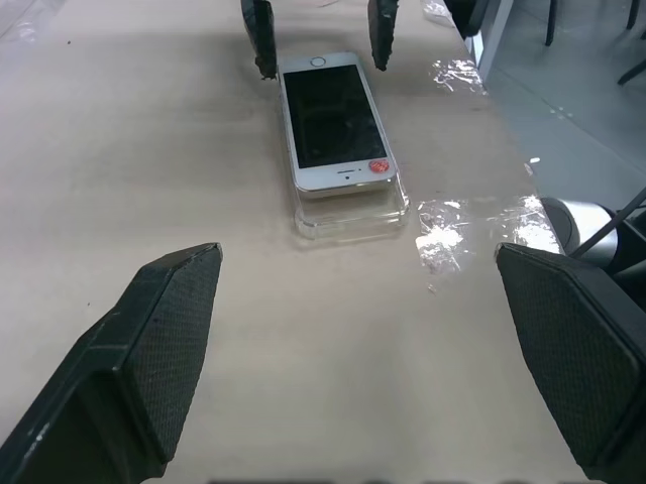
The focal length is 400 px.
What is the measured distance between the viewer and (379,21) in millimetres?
224

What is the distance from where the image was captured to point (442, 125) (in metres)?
0.246

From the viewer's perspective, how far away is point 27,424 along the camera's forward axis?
0.168 feet

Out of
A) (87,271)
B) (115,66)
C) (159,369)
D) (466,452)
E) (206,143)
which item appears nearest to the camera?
(159,369)

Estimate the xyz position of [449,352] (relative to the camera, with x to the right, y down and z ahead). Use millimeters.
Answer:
(49, 44, 158)

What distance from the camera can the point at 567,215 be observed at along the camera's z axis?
0.333m

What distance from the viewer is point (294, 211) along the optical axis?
0.204m

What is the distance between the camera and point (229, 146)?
0.229m

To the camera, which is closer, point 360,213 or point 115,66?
point 360,213

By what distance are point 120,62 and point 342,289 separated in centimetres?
24.1

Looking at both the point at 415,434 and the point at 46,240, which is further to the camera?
the point at 46,240

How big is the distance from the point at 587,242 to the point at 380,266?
19.2cm

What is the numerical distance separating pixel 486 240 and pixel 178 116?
19.1cm

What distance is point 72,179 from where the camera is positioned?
21.2cm

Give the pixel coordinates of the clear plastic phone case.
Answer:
(349,214)

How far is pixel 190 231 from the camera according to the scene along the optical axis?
19.5 centimetres

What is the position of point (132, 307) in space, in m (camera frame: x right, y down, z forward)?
(-0.032, 0.011, 0.066)

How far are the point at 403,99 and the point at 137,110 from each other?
0.555 ft
